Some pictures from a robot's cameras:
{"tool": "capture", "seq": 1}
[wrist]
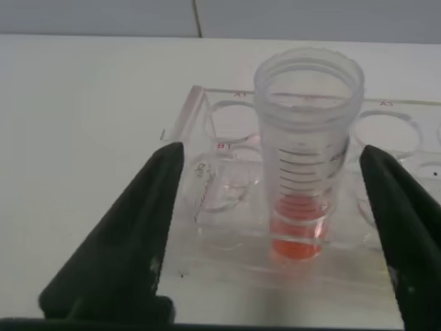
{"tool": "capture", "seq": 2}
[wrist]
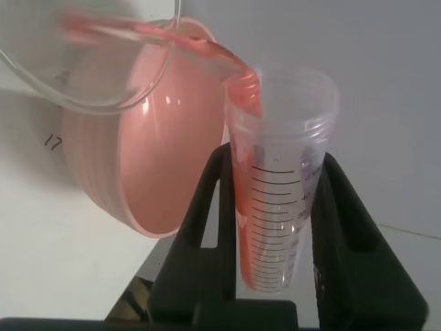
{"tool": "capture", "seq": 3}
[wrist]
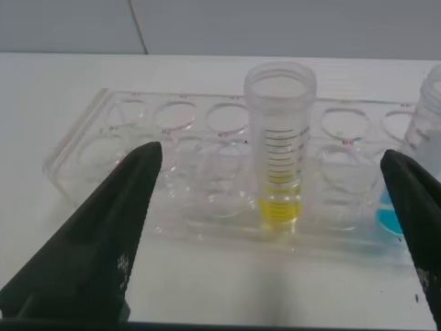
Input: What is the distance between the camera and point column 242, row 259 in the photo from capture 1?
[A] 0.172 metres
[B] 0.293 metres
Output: [A] 0.172 metres
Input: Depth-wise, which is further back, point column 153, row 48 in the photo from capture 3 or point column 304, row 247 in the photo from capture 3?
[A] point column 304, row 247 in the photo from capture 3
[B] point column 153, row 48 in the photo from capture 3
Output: [B] point column 153, row 48 in the photo from capture 3
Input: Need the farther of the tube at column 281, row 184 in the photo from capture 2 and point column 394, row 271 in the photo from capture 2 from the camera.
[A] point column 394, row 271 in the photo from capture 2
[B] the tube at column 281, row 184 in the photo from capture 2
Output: [B] the tube at column 281, row 184 in the photo from capture 2
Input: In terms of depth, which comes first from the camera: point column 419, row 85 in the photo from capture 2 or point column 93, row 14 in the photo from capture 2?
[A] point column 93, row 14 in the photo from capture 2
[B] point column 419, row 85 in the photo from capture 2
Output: [A] point column 93, row 14 in the photo from capture 2
